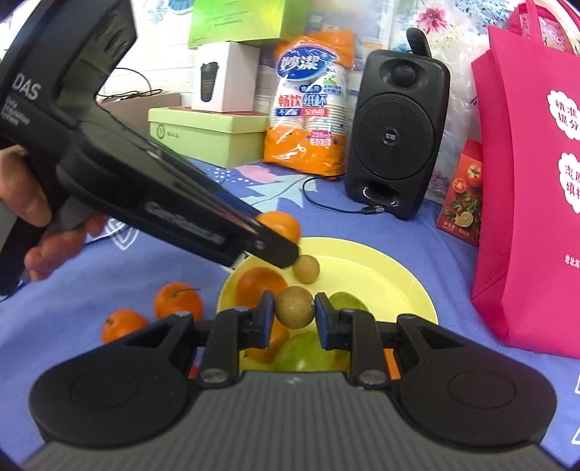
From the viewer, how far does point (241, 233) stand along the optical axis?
0.365ft

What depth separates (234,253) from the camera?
11.2cm

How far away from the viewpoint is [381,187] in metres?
0.37

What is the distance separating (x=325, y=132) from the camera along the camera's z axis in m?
0.42

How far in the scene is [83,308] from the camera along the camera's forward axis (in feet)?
0.61

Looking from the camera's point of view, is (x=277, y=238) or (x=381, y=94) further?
(x=381, y=94)

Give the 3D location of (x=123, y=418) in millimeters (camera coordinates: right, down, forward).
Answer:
(-34, 37, 36)

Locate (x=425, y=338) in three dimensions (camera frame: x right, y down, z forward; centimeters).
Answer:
(4.4, 3.5, 7.7)

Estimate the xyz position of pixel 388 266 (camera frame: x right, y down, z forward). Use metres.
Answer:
(0.098, 0.034, 0.261)

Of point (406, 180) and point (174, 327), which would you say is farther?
point (406, 180)

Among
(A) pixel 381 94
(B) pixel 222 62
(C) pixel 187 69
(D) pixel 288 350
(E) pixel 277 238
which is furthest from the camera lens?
(C) pixel 187 69

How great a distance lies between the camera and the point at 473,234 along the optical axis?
1.027 feet

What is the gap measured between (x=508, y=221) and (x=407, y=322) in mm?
200

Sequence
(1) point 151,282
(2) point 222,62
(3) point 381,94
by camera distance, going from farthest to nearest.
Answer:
1. (2) point 222,62
2. (3) point 381,94
3. (1) point 151,282

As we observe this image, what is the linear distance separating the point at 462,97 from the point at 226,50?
1.423 feet

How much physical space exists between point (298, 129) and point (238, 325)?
0.40 metres

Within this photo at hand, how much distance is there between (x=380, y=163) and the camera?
13.73 inches

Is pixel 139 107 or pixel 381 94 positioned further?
pixel 139 107

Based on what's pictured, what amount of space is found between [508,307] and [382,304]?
0.12m

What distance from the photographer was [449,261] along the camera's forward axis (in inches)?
11.12

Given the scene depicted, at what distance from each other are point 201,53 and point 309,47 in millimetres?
233

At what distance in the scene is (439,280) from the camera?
25.9 centimetres

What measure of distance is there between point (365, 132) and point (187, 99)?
22.47 inches
